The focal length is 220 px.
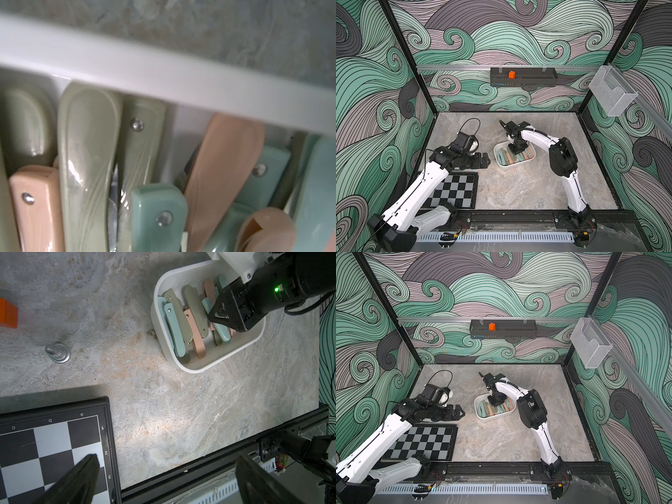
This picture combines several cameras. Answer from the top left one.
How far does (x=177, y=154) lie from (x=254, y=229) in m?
0.045

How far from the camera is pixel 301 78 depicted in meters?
0.102

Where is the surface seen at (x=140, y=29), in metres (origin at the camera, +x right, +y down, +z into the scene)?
(-0.011, -0.035, 0.088)

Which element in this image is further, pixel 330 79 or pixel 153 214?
pixel 330 79

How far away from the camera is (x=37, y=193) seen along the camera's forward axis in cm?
8.2

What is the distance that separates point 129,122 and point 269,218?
7.0cm

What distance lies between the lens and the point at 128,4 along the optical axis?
85 mm

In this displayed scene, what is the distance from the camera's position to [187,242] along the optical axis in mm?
98

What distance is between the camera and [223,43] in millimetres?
93

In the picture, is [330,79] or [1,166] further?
[330,79]

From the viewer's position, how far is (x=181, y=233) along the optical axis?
0.280 ft

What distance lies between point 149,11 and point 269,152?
7.4 cm

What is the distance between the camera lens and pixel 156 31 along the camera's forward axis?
8.9 cm

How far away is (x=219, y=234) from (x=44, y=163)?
86 mm

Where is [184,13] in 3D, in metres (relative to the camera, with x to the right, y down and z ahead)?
(0.006, -0.040, 0.088)

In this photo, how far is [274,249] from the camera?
0.312ft

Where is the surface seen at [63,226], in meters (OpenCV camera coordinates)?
(-0.047, 0.042, 0.091)

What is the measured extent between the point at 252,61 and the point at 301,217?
0.067 meters

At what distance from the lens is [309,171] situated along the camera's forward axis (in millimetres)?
94
